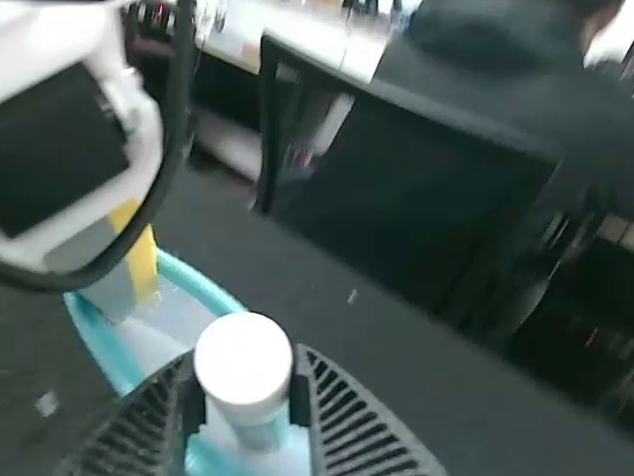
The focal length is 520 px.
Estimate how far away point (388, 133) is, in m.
0.69
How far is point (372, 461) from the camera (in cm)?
9.2
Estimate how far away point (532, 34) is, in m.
0.70
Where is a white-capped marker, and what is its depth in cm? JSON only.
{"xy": [244, 356], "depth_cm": 11.7}
